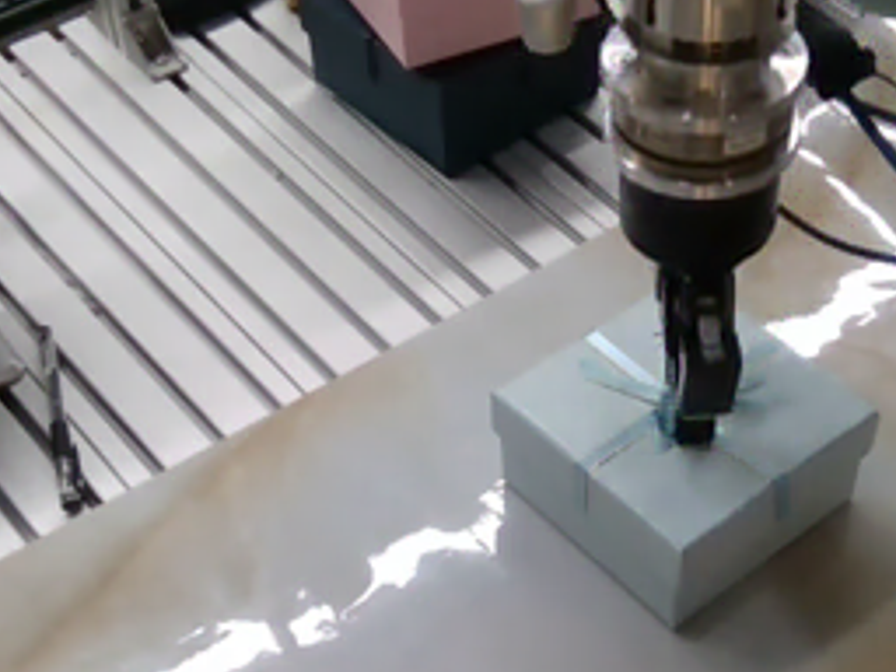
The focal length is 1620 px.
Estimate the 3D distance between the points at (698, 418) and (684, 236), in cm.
11.6
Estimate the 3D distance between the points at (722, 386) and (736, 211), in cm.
8.7
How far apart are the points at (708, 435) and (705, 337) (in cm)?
9.1
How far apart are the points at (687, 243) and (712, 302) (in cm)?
3.4
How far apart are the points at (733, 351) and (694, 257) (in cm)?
4.7
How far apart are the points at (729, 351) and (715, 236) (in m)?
0.05
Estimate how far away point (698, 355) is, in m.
0.75
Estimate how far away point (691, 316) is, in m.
0.77
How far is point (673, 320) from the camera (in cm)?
78.7
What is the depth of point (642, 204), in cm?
73.4
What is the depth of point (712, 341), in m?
0.75
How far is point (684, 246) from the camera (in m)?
0.74
